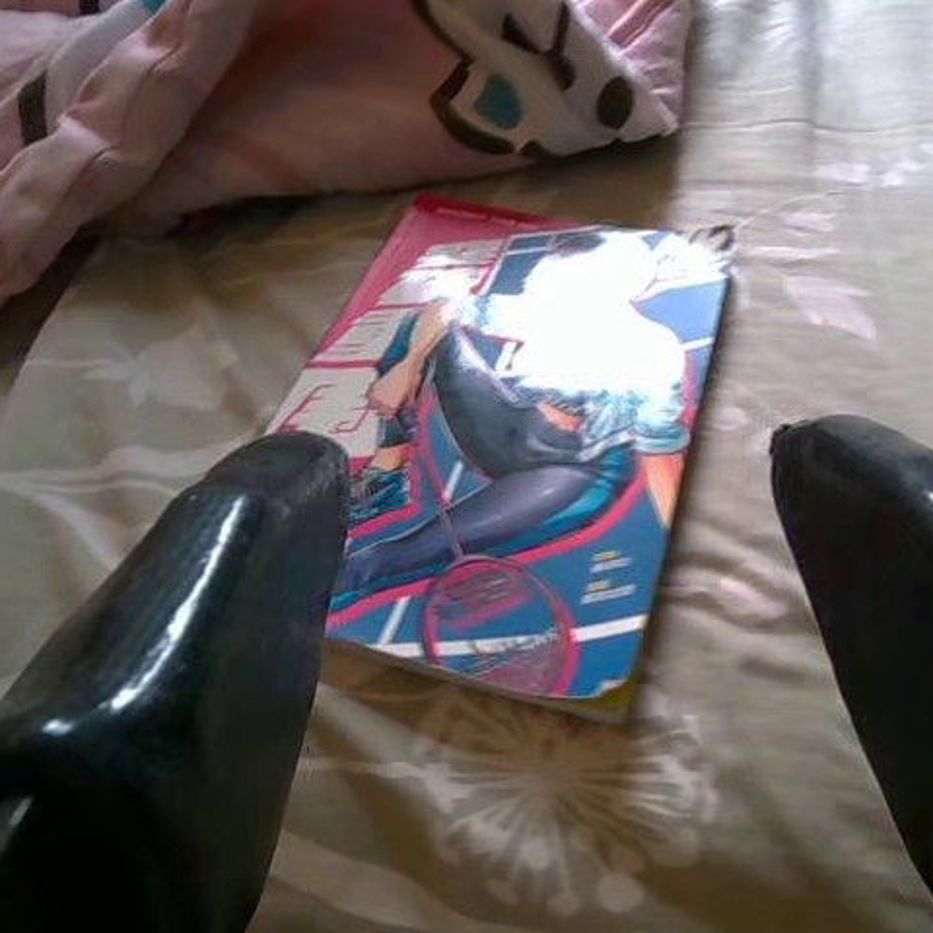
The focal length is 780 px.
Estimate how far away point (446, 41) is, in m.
0.352
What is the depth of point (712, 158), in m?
0.380
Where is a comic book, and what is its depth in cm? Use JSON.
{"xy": [506, 378], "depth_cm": 29.2}
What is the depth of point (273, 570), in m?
0.070
